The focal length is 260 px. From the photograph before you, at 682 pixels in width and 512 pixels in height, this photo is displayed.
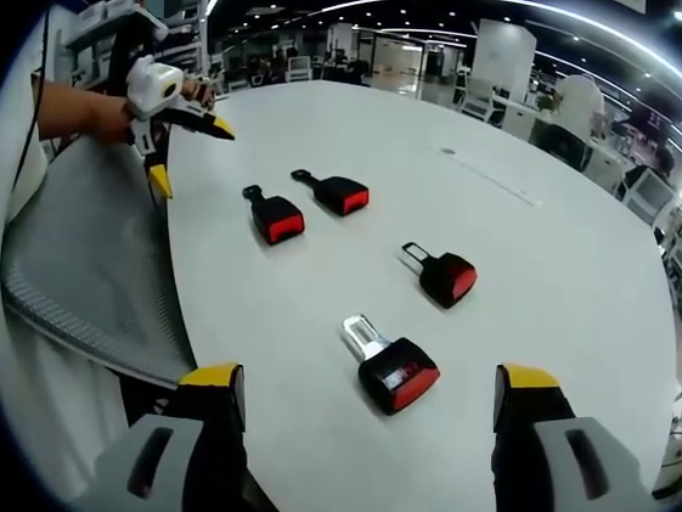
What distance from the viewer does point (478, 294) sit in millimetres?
265

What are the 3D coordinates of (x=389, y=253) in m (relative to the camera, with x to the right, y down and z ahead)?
(0.059, -0.003, 0.312)

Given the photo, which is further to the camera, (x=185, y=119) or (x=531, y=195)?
(x=531, y=195)

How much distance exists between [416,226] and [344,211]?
0.105 m

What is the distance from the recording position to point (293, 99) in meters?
1.018

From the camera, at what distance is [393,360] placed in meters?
0.179

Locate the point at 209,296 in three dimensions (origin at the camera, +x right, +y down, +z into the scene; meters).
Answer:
(-0.142, 0.042, 0.251)

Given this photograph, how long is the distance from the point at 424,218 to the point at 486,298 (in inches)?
6.36

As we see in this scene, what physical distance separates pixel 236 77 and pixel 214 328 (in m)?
4.517

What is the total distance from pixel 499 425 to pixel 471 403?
15.1cm

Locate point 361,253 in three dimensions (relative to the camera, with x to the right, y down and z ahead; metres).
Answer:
(0.025, -0.003, 0.310)

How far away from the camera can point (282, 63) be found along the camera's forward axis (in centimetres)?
331.0

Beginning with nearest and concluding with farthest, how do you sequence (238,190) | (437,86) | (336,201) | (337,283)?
(337,283) < (336,201) < (238,190) < (437,86)

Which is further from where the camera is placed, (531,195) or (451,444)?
(531,195)

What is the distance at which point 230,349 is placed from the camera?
0.208 m

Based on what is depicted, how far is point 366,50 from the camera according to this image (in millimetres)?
4140

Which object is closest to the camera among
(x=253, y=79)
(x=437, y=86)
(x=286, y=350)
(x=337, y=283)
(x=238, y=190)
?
(x=286, y=350)

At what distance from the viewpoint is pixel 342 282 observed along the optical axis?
0.274 metres

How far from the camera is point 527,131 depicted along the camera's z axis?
98.95 inches

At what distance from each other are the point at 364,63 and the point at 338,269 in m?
5.183

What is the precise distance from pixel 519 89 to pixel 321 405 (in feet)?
16.973

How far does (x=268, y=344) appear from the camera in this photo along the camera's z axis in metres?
0.216

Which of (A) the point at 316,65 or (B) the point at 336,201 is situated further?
(A) the point at 316,65
